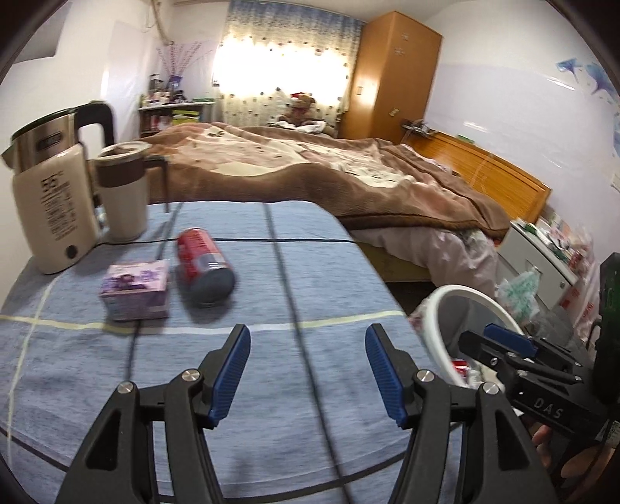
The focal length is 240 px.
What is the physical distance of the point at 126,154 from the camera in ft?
0.70

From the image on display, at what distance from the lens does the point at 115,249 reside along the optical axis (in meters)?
0.26

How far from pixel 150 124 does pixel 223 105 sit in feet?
2.63

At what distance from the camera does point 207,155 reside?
83.7cm

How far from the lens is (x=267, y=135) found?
1508 millimetres

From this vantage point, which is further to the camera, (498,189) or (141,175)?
(498,189)

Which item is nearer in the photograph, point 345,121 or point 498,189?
point 498,189

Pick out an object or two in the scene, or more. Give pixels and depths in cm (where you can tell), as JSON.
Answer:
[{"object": "small purple box", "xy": [136, 289], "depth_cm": 18.0}, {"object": "brown blanket", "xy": [329, 170], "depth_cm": 63.9}, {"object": "white nightstand", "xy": [543, 263]}, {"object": "bin", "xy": [453, 302], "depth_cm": 34.8}, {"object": "cream electric kettle", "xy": [50, 209]}, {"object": "lidded mug", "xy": [122, 194], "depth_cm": 23.9}]

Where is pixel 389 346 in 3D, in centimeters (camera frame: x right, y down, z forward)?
(3.6, 3.5, 9.6)

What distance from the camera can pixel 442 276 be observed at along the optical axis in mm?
763

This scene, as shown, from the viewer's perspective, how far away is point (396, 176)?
100.1 centimetres

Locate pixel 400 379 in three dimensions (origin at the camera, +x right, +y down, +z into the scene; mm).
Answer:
(34, 41, 75)

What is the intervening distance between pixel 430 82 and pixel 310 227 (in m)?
2.35

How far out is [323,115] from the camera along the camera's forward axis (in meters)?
2.30

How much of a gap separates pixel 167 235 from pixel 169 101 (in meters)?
2.42

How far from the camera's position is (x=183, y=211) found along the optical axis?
0.36 meters

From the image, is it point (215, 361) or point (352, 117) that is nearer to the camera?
point (215, 361)

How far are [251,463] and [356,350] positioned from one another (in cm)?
14.4
